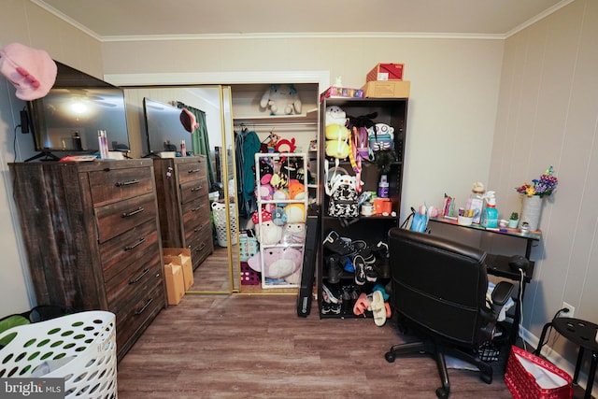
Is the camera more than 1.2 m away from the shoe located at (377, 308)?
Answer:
Yes
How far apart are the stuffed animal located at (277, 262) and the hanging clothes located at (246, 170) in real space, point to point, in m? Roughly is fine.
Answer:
0.9 m
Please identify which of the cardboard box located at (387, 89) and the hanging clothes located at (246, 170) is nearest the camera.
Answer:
The cardboard box
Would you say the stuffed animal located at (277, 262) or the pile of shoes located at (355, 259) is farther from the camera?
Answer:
The stuffed animal
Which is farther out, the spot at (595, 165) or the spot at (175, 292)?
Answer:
The spot at (175, 292)
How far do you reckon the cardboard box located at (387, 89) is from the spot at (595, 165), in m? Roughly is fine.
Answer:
1.3 m
